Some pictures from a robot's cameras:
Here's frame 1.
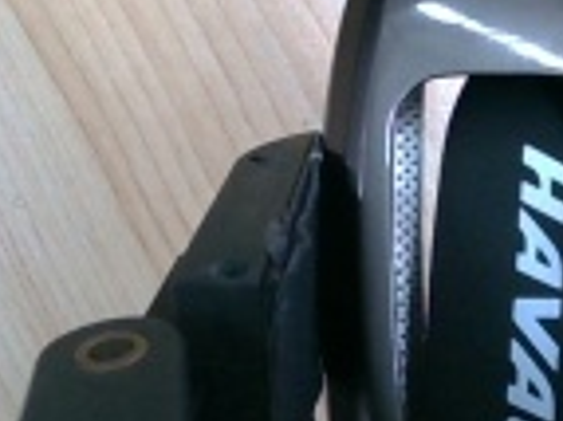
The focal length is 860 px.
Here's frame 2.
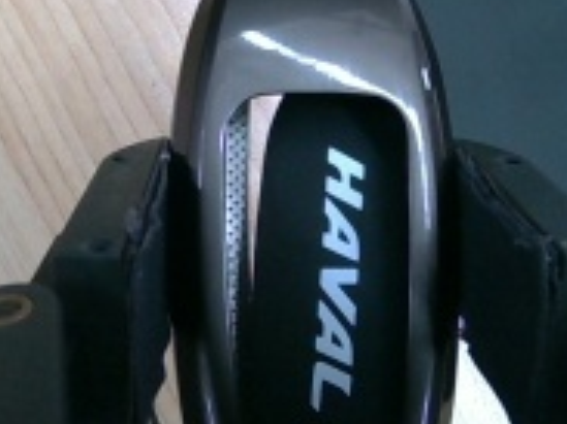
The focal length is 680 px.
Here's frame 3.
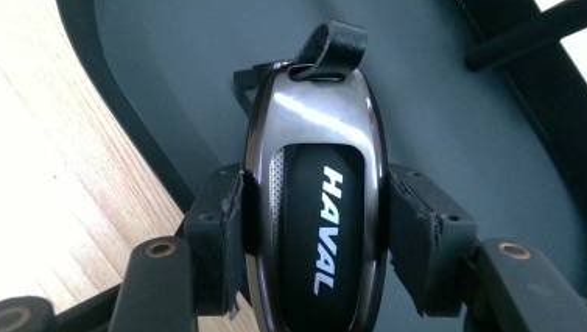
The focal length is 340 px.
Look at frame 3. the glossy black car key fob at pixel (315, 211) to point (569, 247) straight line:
15.5 cm.
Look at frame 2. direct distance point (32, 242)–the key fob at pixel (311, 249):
14.1 cm.
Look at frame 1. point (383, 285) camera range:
8.3 cm.
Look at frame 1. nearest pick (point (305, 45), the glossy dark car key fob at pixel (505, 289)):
The glossy dark car key fob at pixel (505, 289).
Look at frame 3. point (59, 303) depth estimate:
13.8 cm.
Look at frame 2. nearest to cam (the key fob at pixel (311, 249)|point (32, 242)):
The key fob at pixel (311, 249).
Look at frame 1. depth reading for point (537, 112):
7.8 cm.
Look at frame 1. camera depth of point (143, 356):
6.7 cm.
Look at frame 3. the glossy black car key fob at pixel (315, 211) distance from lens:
8.3 cm.
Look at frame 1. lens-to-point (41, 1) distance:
22.0 cm.
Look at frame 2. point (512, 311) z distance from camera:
7.6 cm.
